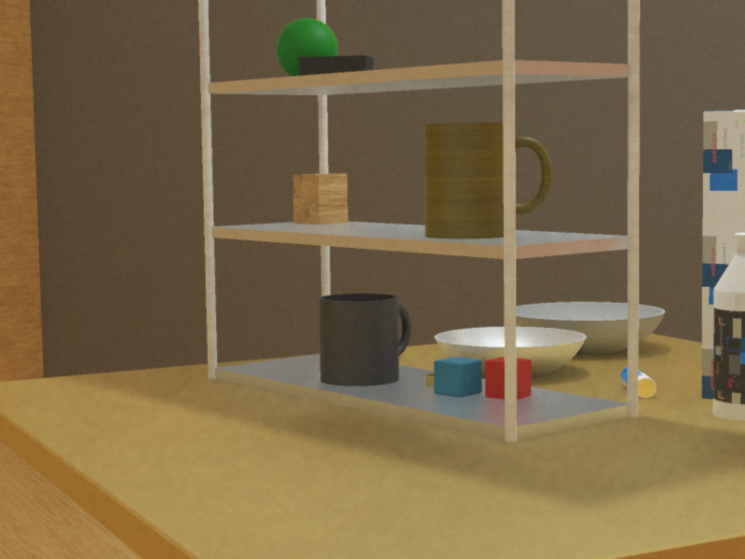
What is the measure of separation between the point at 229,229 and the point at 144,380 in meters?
0.193

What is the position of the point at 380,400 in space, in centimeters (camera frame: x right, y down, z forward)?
(0.7, 11.4, 134.6)

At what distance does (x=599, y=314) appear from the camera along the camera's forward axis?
1809 millimetres

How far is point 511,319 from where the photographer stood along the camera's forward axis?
1193 millimetres

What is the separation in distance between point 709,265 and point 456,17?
11.434 feet

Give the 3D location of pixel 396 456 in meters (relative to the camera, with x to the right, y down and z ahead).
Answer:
(0.019, 0.143, 1.156)

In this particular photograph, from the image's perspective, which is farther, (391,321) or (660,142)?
(660,142)

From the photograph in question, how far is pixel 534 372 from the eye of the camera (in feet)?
4.949

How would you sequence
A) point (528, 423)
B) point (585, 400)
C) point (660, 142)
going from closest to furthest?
point (528, 423) → point (585, 400) → point (660, 142)

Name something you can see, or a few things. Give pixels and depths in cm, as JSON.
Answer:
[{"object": "block", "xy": [457, 376], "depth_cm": 135.2}]

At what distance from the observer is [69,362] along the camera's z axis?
223.39 inches

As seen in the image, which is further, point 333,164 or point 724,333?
point 333,164

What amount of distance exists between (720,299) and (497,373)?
8.51 inches

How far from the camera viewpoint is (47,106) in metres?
5.607

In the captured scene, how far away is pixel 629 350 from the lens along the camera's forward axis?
1.300 meters

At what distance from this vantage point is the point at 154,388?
1.499m

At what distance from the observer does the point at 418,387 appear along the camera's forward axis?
1415mm

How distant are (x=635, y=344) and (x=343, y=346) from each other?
29.8 cm
